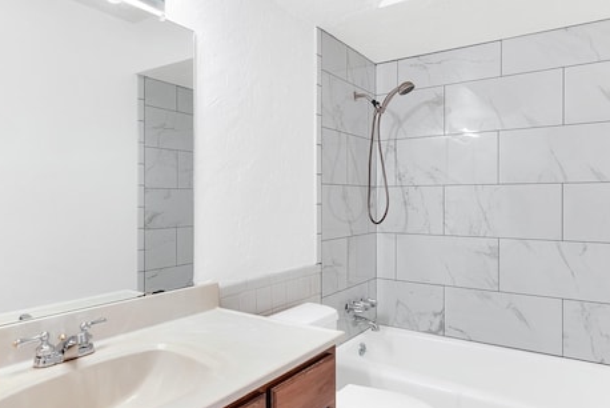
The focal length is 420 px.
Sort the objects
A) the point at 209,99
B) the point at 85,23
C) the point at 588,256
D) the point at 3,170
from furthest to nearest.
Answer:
1. the point at 588,256
2. the point at 209,99
3. the point at 85,23
4. the point at 3,170

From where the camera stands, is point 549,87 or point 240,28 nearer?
point 240,28

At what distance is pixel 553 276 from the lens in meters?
2.31

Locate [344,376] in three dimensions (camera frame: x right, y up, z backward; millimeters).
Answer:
(198, -885, -2140)

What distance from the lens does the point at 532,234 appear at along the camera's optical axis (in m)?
2.37

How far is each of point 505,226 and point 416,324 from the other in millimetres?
804

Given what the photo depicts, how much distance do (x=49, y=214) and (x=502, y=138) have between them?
7.49 ft

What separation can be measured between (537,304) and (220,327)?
1857 millimetres

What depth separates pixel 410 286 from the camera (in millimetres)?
2707

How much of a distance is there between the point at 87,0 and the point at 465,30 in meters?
1.87

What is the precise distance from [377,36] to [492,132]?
0.85 metres

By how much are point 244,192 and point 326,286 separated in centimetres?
81

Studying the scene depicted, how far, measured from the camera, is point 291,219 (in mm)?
2021

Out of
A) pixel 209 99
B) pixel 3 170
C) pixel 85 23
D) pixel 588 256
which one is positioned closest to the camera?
pixel 3 170

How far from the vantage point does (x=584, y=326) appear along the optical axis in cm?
223

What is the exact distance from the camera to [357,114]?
2.60 m

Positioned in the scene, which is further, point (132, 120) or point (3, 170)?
point (132, 120)

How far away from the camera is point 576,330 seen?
2249mm

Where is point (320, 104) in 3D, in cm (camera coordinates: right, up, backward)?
(8, 52, -224)

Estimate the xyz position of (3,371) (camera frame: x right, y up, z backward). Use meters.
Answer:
(-0.70, -0.39, -0.92)

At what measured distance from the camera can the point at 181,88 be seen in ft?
4.90

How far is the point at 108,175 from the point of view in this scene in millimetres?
1258

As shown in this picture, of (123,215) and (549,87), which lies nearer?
(123,215)
